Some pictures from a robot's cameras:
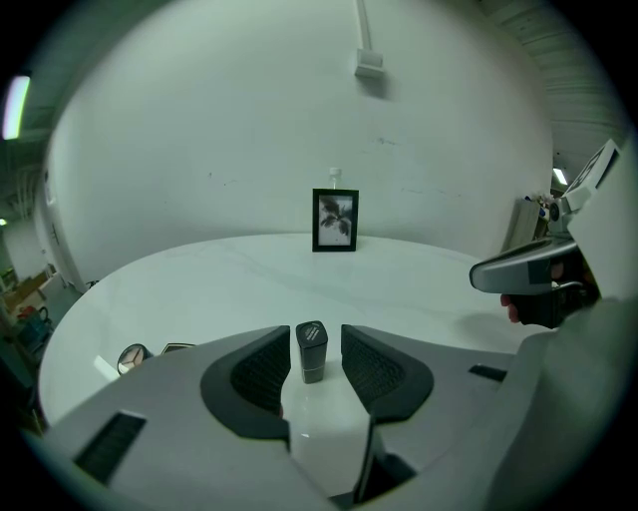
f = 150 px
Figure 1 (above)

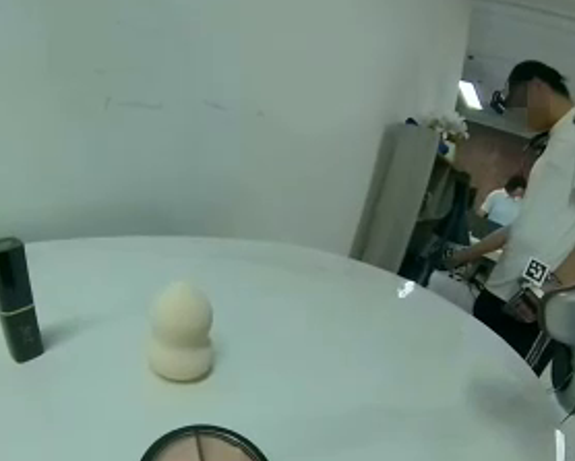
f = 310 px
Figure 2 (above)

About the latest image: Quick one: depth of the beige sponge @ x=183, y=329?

5.9 inches

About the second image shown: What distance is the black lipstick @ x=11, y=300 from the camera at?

4.8 inches

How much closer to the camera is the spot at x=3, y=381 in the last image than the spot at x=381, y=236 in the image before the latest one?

16.2 inches

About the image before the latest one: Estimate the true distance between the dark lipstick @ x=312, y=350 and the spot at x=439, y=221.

26.5 inches

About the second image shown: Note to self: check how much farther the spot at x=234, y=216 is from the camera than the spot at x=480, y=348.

11.8 inches

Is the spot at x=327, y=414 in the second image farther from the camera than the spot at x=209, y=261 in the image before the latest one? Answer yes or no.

no

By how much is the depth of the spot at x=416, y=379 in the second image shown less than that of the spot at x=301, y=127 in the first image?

6.1 inches

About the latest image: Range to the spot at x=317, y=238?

35.1 inches

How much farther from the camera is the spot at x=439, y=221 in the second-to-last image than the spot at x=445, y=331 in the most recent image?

7.3 inches

